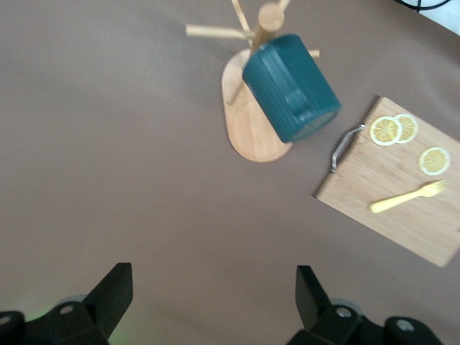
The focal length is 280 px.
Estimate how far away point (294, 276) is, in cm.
63.7
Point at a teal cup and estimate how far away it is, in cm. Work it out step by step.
Position in the image: (290, 88)
Edges: (260, 106), (319, 70)
Apparent size = sqrt((319 - 260)^2 + (106 - 70)^2) = 69 px
Actual size ≈ 7.4 cm
Depth = focal length * actual size / apparent size = 280 * 7.4 / 69 = 30.0 cm
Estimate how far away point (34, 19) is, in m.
0.532
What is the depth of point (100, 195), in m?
0.602
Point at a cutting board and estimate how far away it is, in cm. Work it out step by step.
Position in the image: (374, 172)
Edges: (380, 233), (440, 131)
Apparent size = sqrt((440 - 380)^2 + (233 - 131)^2) = 118 px
Actual size ≈ 24.0 cm
Depth = focal length * actual size / apparent size = 280 * 24.0 / 118 = 56.9 cm
